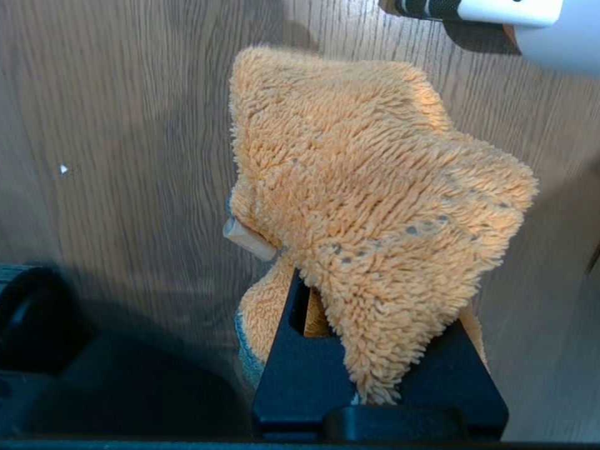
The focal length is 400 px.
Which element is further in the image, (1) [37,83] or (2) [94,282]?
(2) [94,282]

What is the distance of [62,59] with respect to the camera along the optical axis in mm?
364

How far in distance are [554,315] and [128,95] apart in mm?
547

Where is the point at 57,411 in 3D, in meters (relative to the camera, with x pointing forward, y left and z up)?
(0.312, 0.184, -0.142)

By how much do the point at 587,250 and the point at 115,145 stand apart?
525 mm

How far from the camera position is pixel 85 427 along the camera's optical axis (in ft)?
1.064

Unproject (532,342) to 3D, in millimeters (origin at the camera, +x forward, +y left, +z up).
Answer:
(515, -309, -157)

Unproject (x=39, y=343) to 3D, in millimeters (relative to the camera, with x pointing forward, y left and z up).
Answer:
(431, 272, -124)

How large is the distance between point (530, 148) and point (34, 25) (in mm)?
465

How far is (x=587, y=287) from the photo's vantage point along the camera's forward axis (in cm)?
46.8

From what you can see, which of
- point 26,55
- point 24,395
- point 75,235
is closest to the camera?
point 24,395

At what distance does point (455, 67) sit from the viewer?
1.142 ft

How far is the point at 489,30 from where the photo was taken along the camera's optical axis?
33.4cm

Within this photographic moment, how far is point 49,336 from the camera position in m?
0.450

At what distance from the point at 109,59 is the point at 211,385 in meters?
0.375

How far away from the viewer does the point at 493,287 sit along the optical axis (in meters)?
0.467

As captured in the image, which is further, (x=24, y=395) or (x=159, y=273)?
(x=159, y=273)

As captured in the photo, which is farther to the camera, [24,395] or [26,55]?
[26,55]

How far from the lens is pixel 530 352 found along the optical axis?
1.715 feet

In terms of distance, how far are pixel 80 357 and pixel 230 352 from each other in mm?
177

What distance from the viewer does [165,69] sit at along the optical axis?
0.363 m

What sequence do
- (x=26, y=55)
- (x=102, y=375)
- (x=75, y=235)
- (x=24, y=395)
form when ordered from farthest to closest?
1. (x=75, y=235)
2. (x=102, y=375)
3. (x=26, y=55)
4. (x=24, y=395)

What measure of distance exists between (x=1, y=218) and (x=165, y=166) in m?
0.202
